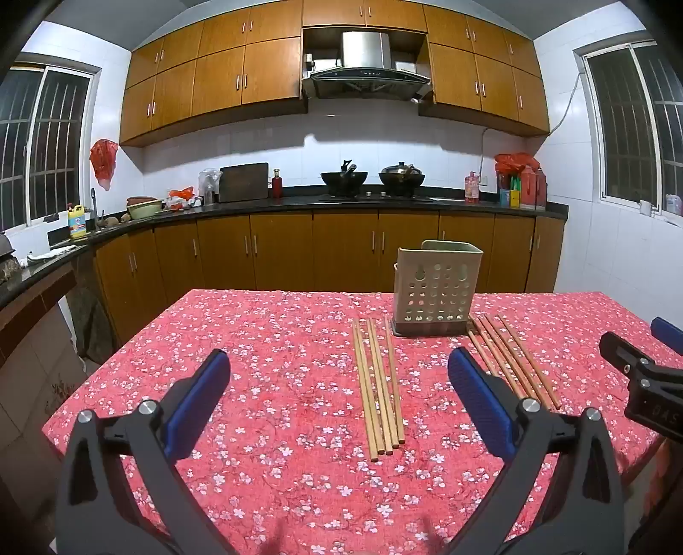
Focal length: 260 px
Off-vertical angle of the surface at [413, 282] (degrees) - 2°
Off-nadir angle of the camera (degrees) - 70°
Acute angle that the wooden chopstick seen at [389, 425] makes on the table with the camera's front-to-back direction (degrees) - 0°
